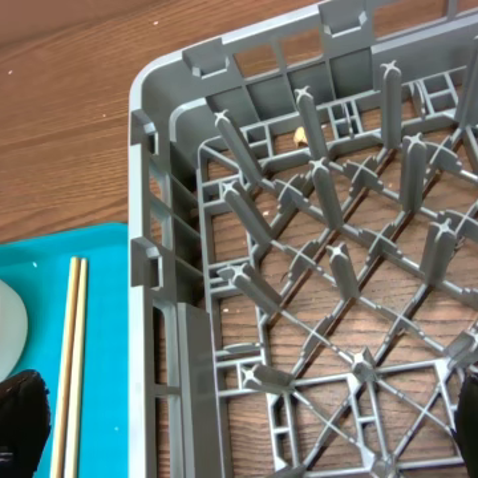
- the grey dish rack seen at (388,267) sideways distance from gripper: Right 9.4 cm.
- fingertips to the grey dish rack seen at (388,267) along approach axis: 19.2 cm.
